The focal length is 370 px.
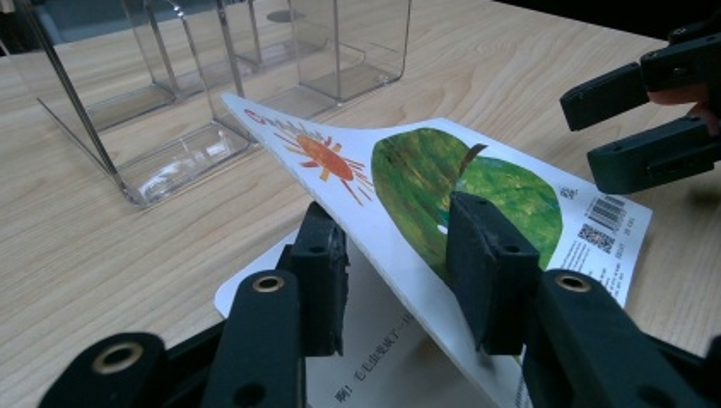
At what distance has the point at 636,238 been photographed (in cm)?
18.6

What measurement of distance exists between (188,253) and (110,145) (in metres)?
0.127

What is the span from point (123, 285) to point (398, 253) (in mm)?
143

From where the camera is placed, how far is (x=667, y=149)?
148 millimetres

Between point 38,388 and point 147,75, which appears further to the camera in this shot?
point 147,75

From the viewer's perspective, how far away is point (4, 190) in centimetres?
21.9

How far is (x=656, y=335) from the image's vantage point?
0.157 metres

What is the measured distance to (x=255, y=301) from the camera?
2.54 inches

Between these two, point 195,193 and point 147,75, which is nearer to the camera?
point 195,193

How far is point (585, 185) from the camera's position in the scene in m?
0.207

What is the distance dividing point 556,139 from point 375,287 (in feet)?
0.602

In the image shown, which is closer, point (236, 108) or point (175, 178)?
point (236, 108)

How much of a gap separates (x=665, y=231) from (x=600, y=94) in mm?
83

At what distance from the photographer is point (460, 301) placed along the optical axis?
0.094 meters

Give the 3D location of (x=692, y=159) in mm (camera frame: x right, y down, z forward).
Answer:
(133, -18, 148)

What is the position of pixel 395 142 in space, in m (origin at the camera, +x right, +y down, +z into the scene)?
(0.018, -0.031, 0.190)

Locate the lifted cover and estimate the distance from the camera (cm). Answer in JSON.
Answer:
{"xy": [409, 173], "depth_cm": 17.1}

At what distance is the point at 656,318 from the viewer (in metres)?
0.162
